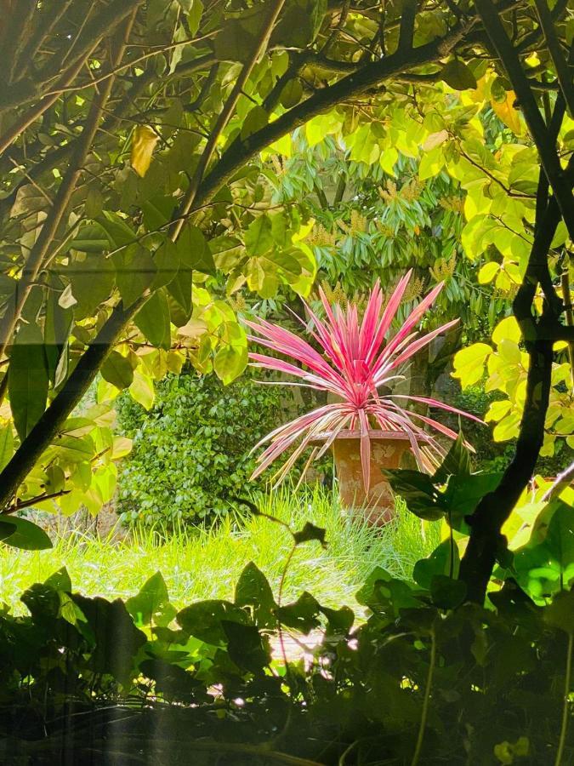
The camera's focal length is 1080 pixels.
The pot rim length? Tell me briefly.
=> Best guess, 0.51m.
